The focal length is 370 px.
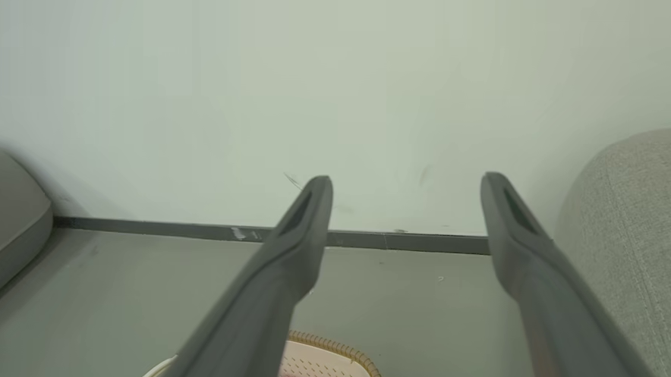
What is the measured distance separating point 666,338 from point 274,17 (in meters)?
0.542

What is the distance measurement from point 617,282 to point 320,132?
47.4cm

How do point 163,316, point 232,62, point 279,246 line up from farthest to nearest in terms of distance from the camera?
point 163,316 → point 232,62 → point 279,246

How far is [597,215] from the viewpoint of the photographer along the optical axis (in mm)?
300

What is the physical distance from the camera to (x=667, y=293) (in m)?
0.209

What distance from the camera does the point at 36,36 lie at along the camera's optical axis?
73.1 centimetres

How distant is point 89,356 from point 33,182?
55.3 cm

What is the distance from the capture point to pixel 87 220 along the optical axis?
1143 mm

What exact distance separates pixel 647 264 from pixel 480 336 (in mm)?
392

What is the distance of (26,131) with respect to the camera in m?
0.954

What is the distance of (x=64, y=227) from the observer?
47.51 inches

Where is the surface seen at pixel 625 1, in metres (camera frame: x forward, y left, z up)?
(0.352, -0.309, 0.201)

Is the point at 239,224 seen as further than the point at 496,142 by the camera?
Yes

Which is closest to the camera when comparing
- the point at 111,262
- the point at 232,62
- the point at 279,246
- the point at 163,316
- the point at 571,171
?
the point at 279,246

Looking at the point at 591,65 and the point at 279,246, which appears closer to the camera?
the point at 279,246

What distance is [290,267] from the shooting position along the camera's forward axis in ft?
0.277

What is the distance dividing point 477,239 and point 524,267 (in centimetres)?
63.3

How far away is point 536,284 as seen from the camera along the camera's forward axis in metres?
0.069

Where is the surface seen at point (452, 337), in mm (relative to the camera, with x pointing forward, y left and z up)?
(589, -187, -238)

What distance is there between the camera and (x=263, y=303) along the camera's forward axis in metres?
0.074

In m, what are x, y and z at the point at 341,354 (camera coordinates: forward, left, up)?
(0.451, -0.009, -0.195)

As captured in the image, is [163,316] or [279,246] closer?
[279,246]

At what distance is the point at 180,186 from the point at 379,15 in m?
0.612
